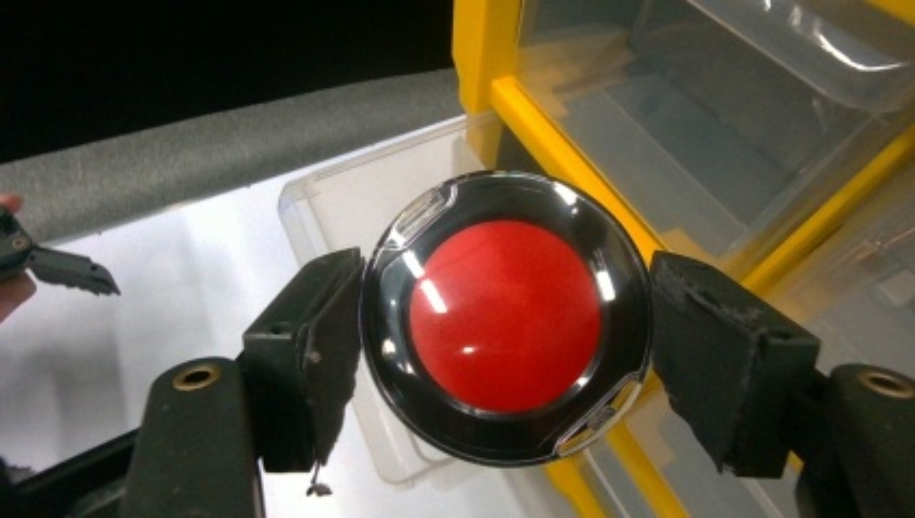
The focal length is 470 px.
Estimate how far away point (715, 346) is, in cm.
7.1
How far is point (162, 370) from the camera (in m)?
0.336
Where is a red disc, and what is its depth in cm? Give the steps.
Position in the image: (503, 298)
Edges: (504, 221), (504, 411)
Span in the image = 411 - 221 = 190 px
Actual span ≈ 3.4 cm
Depth = focal length · actual span / span in the image = 470 · 3.4 / 190 = 8.4 cm
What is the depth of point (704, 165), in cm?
12.2
